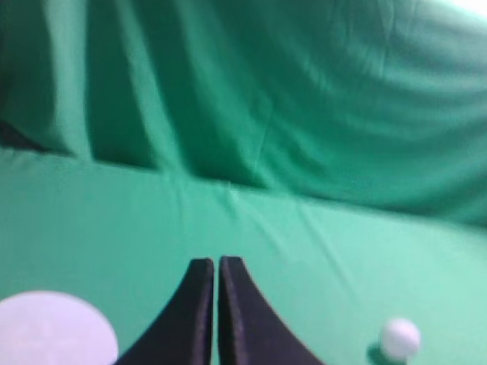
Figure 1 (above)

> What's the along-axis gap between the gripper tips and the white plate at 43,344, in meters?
0.191 m
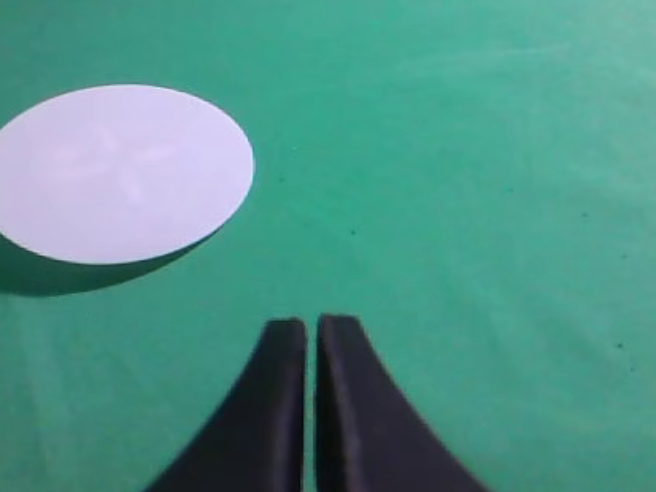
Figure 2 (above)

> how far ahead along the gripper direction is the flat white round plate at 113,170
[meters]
0.218 m
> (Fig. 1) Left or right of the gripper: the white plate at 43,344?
left
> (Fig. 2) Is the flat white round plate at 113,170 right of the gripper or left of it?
left
